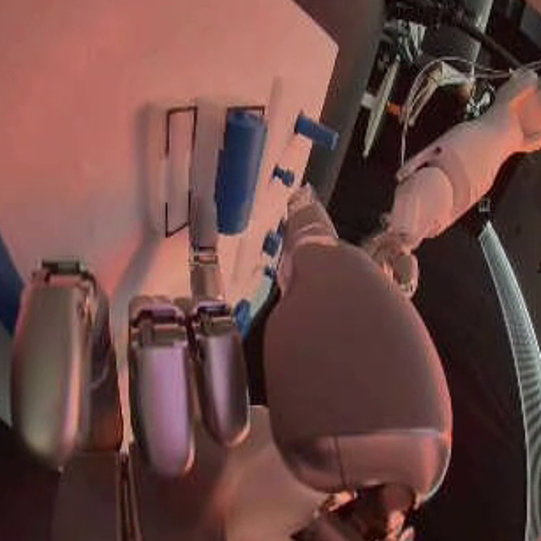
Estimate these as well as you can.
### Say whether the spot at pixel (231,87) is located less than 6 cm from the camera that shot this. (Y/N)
N.

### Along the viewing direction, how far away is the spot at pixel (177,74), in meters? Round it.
Approx. 0.09 m.

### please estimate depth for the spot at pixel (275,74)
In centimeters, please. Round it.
Approx. 16 cm.

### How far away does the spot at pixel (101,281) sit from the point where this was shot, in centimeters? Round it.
Approx. 10 cm.

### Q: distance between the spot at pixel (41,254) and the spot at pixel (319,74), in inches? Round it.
Approx. 11 in.

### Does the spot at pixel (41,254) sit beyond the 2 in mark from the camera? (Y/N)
Y.

